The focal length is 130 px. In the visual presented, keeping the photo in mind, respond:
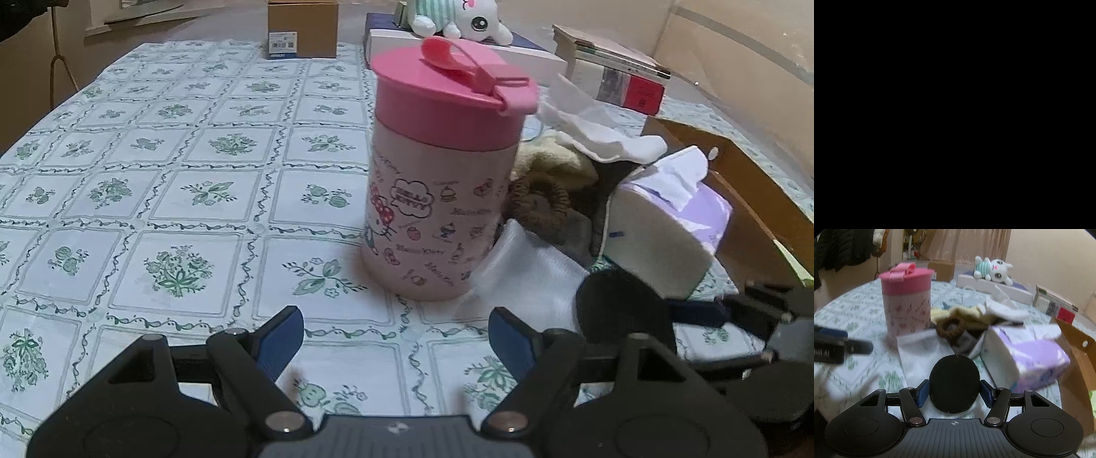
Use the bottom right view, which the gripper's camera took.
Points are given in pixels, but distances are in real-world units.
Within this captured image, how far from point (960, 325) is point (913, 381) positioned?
12.2cm

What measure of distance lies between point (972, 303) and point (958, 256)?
192.4 cm

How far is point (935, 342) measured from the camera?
222mm

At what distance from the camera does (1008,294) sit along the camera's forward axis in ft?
1.703

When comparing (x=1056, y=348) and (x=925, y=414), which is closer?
(x=925, y=414)

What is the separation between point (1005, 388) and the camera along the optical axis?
93 mm

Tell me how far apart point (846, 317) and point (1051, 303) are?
81.1cm

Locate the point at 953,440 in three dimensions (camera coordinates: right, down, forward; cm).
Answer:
(0.0, 3.6, 4.5)

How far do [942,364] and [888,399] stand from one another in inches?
2.80

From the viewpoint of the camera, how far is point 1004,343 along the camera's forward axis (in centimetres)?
16.2

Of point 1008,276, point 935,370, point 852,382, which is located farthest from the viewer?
point 1008,276

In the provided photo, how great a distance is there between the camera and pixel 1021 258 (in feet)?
3.283

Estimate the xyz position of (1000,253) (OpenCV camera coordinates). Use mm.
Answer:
(688, -1457, 1494)

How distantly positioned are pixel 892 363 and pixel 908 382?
0.162 ft

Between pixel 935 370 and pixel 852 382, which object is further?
pixel 852 382

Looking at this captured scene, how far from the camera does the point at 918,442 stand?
0.042 meters

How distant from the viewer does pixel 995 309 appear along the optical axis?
7.56 inches

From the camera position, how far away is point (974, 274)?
519 mm

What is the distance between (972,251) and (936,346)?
2.166 metres

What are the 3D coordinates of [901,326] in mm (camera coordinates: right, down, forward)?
(-85, -39, 197)

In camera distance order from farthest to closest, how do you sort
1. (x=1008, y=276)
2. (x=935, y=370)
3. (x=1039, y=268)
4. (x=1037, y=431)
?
(x=1039, y=268), (x=1008, y=276), (x=935, y=370), (x=1037, y=431)

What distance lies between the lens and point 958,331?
0.721 ft

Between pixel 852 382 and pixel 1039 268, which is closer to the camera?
pixel 852 382
